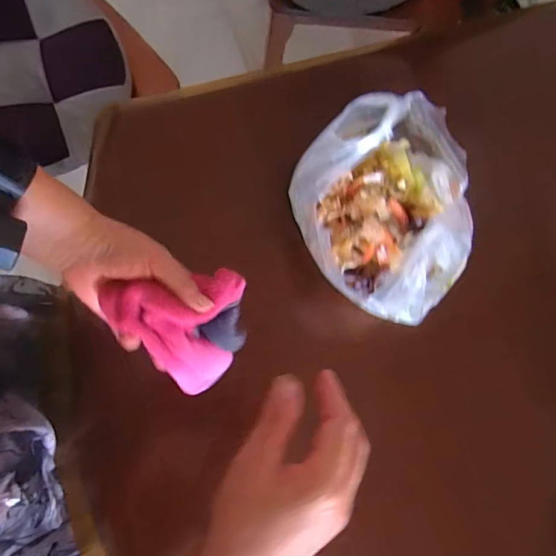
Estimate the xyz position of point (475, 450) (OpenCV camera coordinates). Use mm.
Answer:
(247, 216, 573)

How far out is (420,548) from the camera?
0.556 m

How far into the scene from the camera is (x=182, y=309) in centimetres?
36.5

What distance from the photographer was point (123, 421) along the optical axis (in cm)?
56.8

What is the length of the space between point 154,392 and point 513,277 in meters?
0.498

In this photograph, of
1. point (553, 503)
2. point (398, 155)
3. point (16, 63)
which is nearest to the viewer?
point (398, 155)

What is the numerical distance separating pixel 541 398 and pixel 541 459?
0.232 feet

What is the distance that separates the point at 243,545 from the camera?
0.238m

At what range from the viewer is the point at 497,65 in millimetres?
725

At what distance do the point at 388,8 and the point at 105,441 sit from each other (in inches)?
41.37

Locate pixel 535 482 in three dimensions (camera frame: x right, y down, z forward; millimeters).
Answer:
(307, 244, 546)

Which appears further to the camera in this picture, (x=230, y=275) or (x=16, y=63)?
(x=16, y=63)

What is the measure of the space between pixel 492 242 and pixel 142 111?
0.490m

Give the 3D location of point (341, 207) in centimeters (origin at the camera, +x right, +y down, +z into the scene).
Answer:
(6.6, -7.2, 47.2)

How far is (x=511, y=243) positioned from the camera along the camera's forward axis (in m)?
0.607

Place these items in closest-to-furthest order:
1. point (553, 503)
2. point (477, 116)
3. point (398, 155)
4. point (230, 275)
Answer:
point (230, 275) < point (398, 155) < point (553, 503) < point (477, 116)

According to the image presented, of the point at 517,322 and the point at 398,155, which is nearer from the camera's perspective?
the point at 398,155

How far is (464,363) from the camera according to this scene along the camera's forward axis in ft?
1.970

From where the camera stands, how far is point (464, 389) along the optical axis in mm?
593

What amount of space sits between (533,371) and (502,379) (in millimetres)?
39

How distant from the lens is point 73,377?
0.556 metres

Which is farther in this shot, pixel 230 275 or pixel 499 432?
pixel 499 432

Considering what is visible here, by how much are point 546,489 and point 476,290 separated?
0.249 metres
